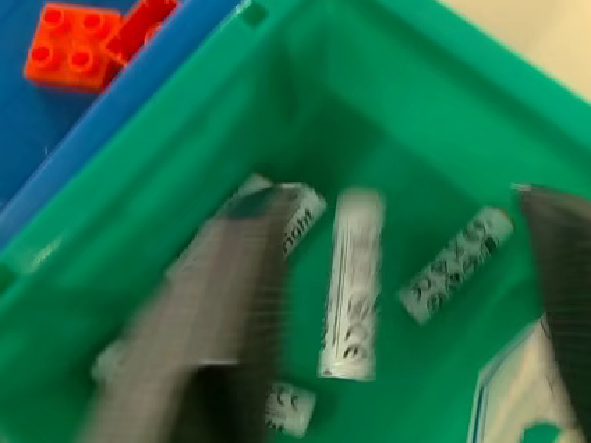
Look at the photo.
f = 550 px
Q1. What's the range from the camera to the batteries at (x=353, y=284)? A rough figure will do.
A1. 17 centimetres

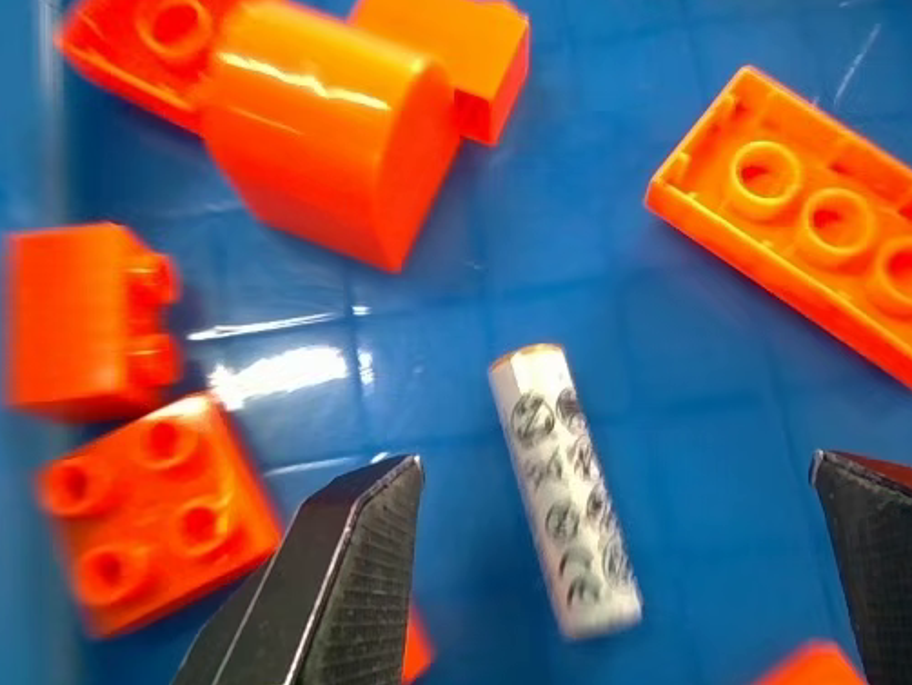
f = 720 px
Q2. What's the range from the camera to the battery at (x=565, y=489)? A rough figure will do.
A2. 12 centimetres

